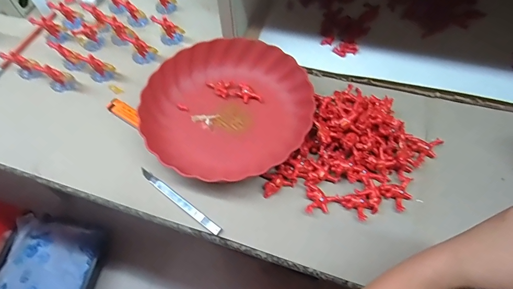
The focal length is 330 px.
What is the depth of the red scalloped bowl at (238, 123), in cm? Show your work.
Edge pixels: (137, 110), (315, 110)
Real size ≈ 26.4 cm
Size in pixels = 315 − 137 = 178 px
Distance = focal length × real size ÷ size in pixels = 330 × 26.4 ÷ 178 = 48.9 cm
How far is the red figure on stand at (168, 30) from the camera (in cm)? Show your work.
Edge pixels: (150, 17), (182, 41)
Real size ≈ 7.1 cm
Size in pixels = √((182 − 150)² + (41 − 17)²) = 40 px
Distance = focal length × real size ÷ size in pixels = 330 × 7.1 ÷ 40 = 58.6 cm
